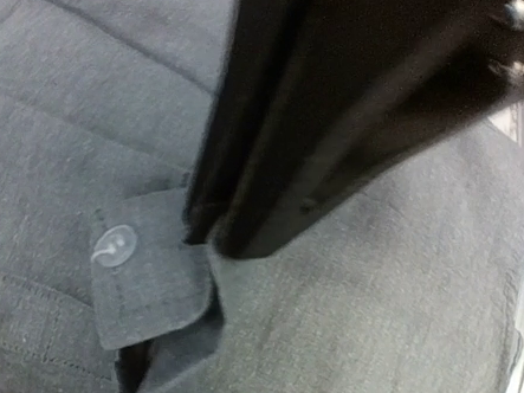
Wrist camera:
Q: If you kept only the pixel columns with index below width / 2, would the part of the pinched grey cloth at column 26, row 91 still be visible?
A: Yes.
Q: If a printed copy of the photo were rotated by 180 degrees once, where would the button at column 115, row 247 be, left or right?
A: Right.
